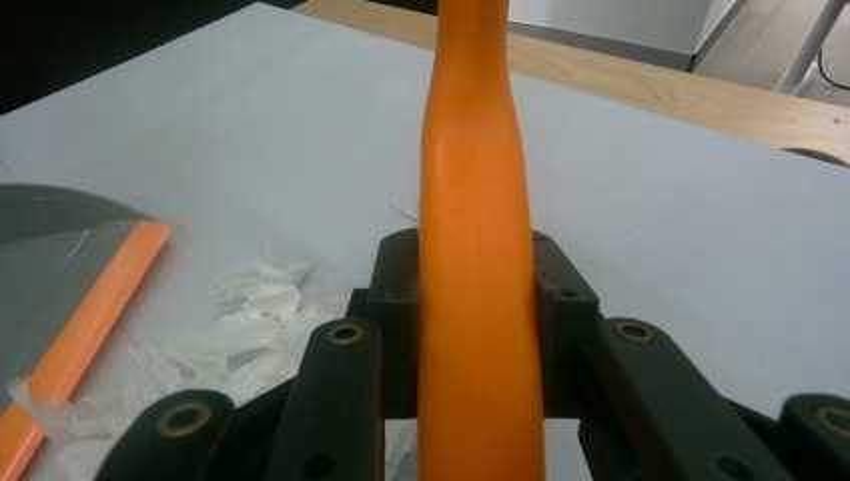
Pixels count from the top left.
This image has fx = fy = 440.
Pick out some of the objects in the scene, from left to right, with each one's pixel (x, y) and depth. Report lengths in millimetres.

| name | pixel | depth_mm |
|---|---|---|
| gray orange dustpan | [71, 261] | 236 |
| crumpled white tissue | [257, 347] | 198 |

